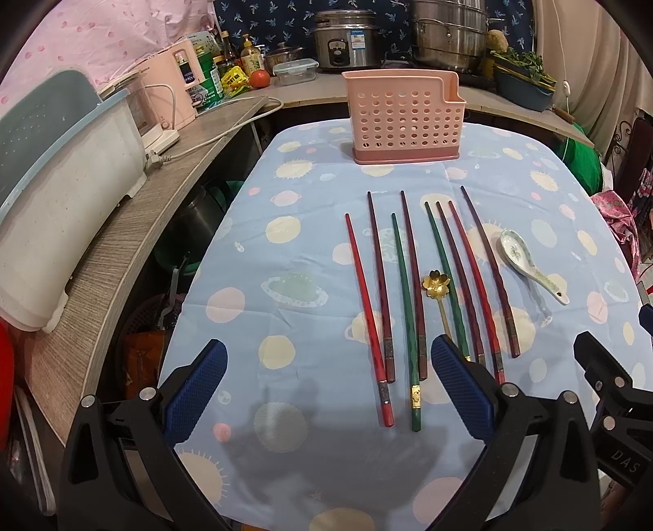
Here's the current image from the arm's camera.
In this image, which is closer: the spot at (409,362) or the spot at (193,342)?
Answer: spot at (409,362)
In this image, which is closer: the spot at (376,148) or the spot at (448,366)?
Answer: spot at (448,366)
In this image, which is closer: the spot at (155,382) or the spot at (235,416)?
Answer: spot at (235,416)
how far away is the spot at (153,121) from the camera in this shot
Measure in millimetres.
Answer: 430
